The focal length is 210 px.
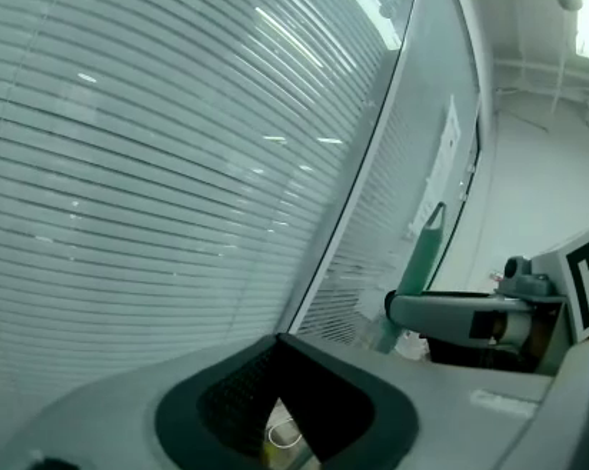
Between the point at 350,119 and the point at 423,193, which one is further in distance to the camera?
the point at 423,193

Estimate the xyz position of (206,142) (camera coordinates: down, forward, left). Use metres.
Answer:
(-0.137, 0.284, 0.127)

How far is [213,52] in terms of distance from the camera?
0.770ft

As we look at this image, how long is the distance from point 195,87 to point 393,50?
56.1cm

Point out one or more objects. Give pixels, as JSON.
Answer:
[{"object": "glass wall", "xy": [122, 156]}]

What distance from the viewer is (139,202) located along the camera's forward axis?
250 mm

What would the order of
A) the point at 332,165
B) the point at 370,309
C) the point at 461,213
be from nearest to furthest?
the point at 332,165 → the point at 370,309 → the point at 461,213

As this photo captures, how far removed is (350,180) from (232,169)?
0.304 metres

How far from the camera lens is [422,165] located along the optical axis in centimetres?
79.4

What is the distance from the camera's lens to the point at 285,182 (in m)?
0.413

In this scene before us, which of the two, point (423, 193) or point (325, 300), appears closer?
point (325, 300)

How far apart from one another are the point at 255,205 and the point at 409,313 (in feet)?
0.996

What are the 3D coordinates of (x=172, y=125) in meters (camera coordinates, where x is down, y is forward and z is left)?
(-0.149, 0.243, 0.161)

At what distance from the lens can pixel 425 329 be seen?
5.61 inches

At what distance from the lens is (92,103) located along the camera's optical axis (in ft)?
0.540

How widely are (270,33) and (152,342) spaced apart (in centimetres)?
59.2

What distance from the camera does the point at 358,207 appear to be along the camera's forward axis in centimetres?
59.4

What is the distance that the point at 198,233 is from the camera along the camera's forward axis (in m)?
0.329
